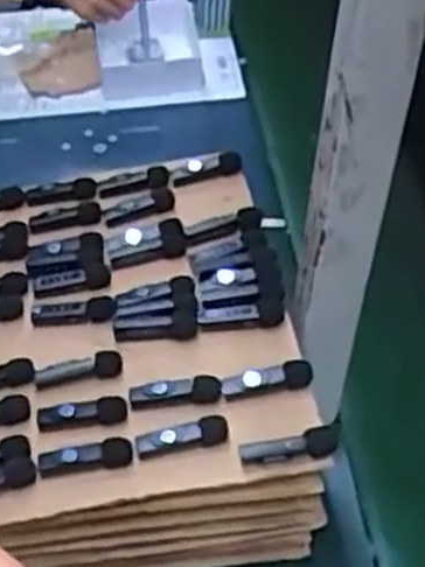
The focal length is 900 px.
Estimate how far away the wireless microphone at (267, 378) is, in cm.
64.1
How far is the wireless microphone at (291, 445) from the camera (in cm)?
60.4
